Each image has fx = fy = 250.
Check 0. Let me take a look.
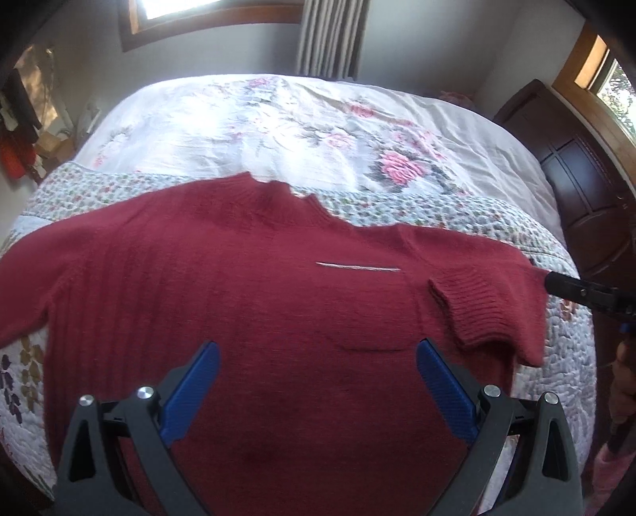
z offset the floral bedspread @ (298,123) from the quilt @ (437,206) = 306mm.
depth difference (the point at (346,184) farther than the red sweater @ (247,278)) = 342mm.
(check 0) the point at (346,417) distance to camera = 142mm.
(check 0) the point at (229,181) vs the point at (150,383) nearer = The point at (150,383).
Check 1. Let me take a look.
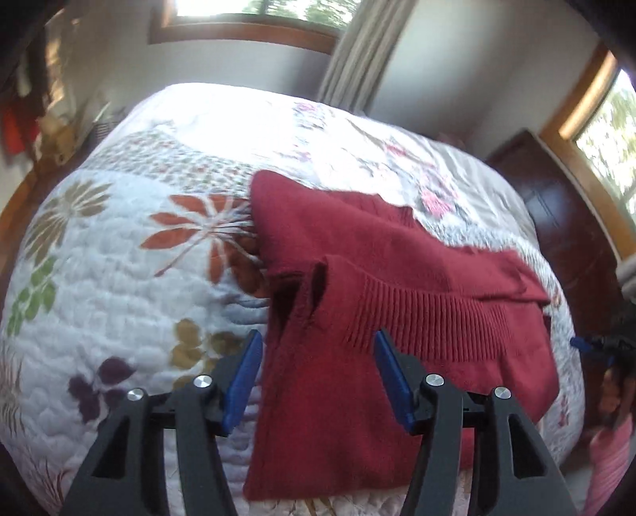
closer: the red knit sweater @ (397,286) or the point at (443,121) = The red knit sweater @ (397,286).
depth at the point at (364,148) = 831mm.
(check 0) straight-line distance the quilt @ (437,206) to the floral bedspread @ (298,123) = 521mm.
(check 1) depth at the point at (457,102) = 1316mm.
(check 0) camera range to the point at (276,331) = 165mm.
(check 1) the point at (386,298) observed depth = 213mm.
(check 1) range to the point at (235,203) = 241mm.
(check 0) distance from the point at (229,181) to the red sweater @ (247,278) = 191mm.
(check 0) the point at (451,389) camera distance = 79mm.
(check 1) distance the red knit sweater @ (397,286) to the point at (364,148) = 775mm.
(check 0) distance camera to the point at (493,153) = 613mm.
